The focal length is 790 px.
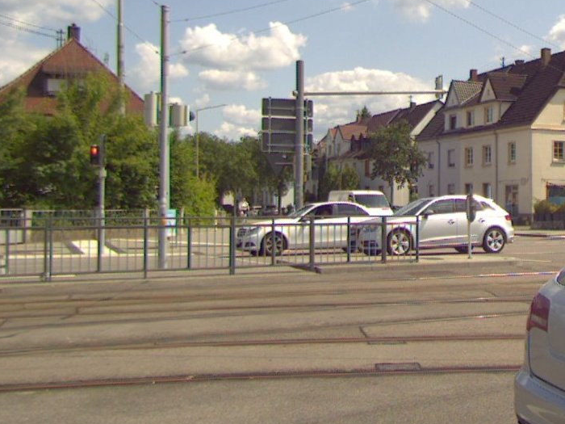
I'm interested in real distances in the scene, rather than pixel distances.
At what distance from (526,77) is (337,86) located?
125 feet

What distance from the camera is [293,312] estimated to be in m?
9.03

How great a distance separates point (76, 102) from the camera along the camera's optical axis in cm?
3251

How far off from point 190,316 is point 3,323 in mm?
1859

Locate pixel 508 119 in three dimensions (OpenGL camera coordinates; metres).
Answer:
(17.10, 6.69, -58.22)

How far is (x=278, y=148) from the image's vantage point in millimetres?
28729

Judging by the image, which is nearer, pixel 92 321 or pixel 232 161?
pixel 92 321

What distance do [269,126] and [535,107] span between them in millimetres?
33768

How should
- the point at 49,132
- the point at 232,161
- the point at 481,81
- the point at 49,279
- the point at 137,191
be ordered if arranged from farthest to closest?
the point at 232,161 > the point at 481,81 > the point at 137,191 > the point at 49,132 > the point at 49,279

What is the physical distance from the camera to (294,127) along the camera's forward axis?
93.1 ft

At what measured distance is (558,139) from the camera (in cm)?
5711

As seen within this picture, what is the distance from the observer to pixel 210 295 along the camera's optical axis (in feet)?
35.6

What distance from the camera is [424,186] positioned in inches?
2940

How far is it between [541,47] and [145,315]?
58.7 m

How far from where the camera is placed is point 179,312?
9490 mm

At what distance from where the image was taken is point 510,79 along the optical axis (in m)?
62.8

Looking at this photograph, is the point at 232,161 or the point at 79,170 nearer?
the point at 79,170

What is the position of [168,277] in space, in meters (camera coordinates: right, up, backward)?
(-1.71, -0.98, -13.22)

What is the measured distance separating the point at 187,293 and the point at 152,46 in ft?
53.6

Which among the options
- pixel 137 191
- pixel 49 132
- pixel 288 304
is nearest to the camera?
pixel 288 304

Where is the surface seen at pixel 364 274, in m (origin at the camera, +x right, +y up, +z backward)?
(1.40, -1.01, -13.45)

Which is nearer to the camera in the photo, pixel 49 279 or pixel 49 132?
pixel 49 279

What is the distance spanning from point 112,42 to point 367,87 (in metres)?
12.8
